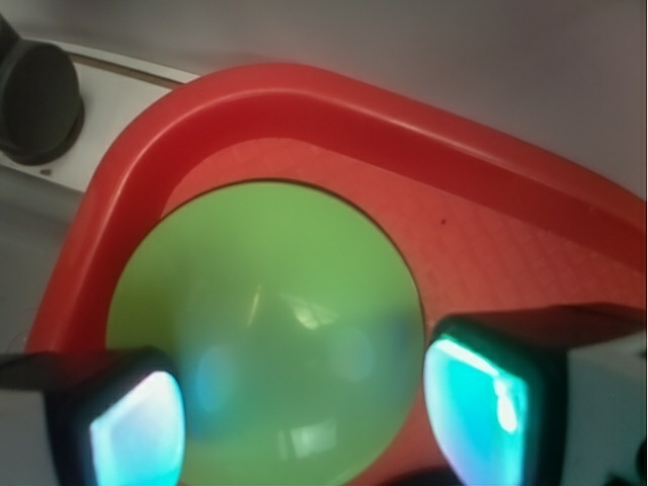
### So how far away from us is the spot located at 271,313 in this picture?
~7.1 cm

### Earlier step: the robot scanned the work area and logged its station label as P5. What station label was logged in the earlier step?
P5

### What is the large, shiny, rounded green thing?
It looks like a smooth green ball or dome, though its exact identity isn't certain.

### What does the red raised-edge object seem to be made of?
Plastic

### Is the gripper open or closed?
The gripper is open, with a gap between its two fingers.

